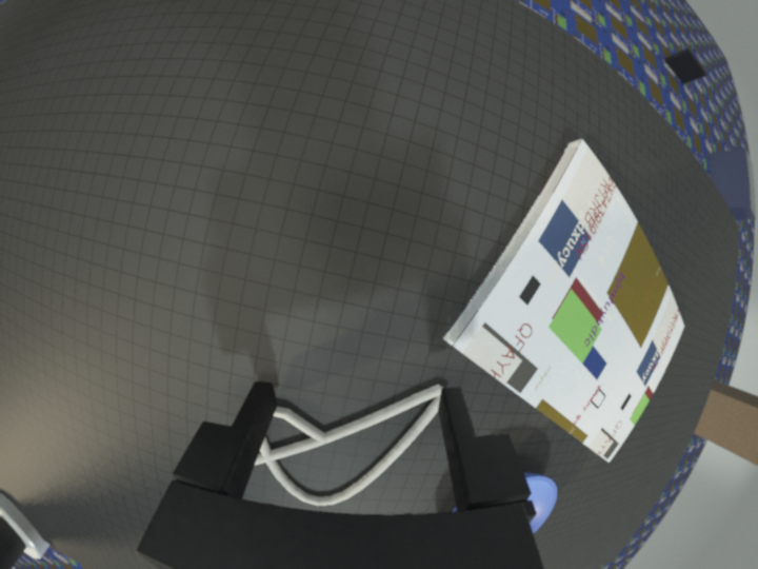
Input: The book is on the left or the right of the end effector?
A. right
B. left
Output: A
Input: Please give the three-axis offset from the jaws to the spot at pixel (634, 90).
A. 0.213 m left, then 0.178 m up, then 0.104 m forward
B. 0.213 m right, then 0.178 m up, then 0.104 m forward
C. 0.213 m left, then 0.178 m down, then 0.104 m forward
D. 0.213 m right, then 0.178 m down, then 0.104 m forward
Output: B
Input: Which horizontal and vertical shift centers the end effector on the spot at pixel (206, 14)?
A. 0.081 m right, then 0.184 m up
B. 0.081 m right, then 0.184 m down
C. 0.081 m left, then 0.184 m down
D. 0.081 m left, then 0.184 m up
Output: D
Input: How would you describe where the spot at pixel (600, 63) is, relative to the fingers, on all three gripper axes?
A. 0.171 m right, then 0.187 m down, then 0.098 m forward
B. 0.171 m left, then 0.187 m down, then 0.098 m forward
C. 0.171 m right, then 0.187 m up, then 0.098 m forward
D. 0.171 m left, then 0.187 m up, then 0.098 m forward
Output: C
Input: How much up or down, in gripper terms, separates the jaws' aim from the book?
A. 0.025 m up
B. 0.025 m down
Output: A
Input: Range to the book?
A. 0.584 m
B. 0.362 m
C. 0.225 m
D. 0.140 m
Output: D
